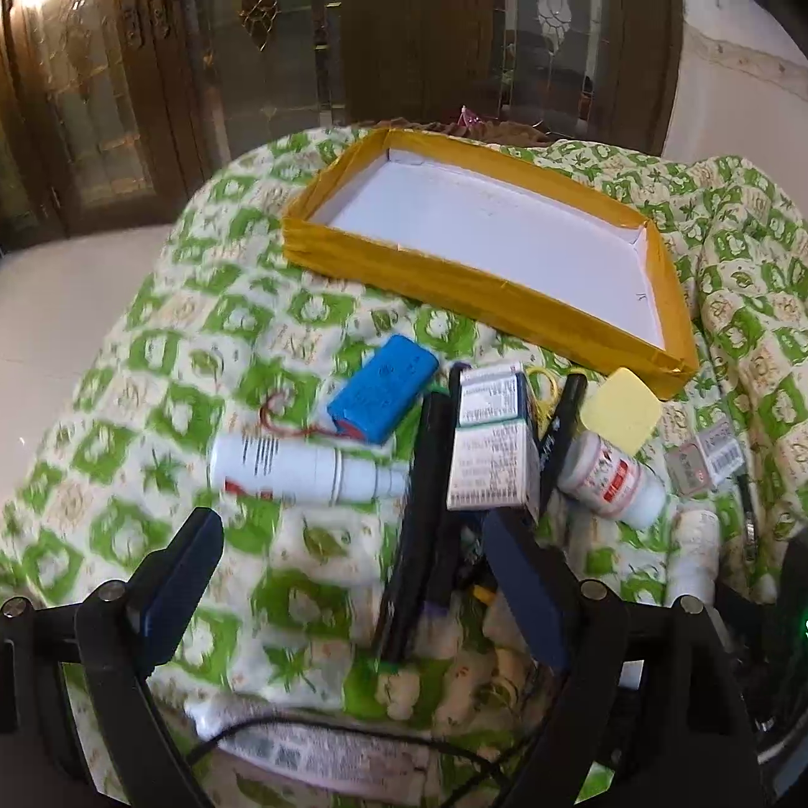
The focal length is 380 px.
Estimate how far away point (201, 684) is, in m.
0.13
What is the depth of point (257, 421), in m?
0.20
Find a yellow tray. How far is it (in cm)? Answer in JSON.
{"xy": [471, 283], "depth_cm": 21.8}
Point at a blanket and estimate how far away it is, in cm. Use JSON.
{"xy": [123, 436], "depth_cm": 19.3}
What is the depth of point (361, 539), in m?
0.17
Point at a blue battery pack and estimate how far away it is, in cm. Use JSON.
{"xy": [384, 389], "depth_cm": 20.6}
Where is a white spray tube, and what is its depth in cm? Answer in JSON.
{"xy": [303, 473], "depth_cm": 16.9}
